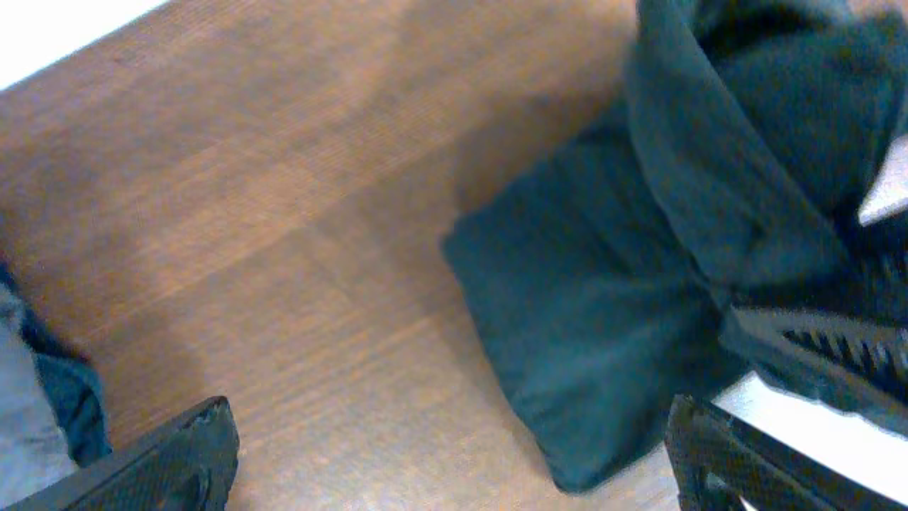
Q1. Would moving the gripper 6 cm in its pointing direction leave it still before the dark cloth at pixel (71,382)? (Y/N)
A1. Y.

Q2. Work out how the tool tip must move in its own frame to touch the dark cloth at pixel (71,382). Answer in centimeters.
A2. 20.9 cm to the left; 9.9 cm down; 12.2 cm forward.

